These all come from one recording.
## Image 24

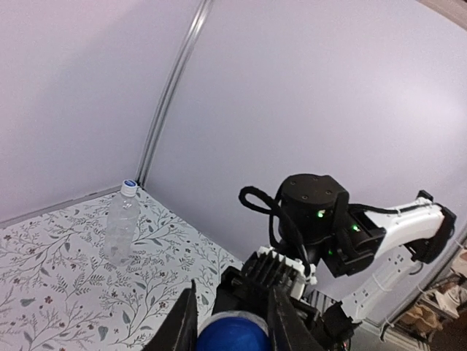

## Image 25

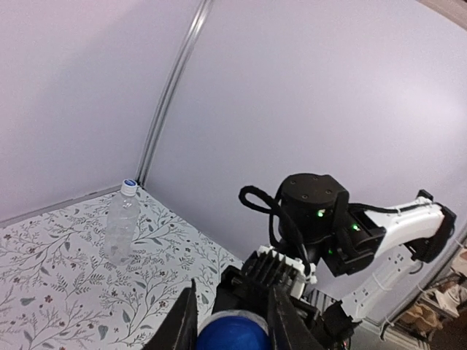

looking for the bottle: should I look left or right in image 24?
left
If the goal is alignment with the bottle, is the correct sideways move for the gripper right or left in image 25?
left
